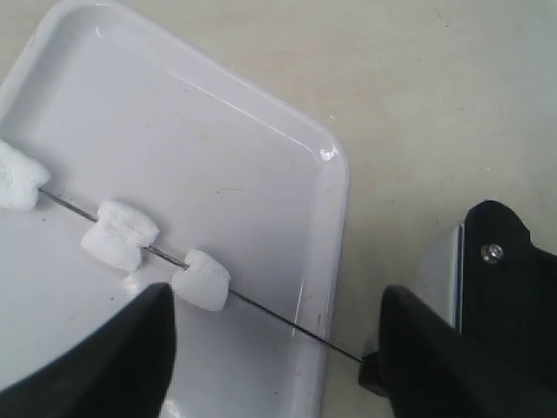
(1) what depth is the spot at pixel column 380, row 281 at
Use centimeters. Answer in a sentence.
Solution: The spot at pixel column 380, row 281 appears at a camera distance of 31.0 cm.
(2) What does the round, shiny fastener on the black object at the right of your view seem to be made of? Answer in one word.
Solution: metal
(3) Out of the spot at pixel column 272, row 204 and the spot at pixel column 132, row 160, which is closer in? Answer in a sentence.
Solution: Between the spot at pixel column 272, row 204 and the spot at pixel column 132, row 160, the one more in the foreground is the spot at pixel column 132, row 160.
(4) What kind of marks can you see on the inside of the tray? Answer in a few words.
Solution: small dark scuffs or scratches
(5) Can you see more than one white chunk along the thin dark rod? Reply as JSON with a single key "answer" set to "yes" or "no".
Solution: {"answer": "yes"}
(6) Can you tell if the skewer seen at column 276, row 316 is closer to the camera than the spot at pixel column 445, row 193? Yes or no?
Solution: yes
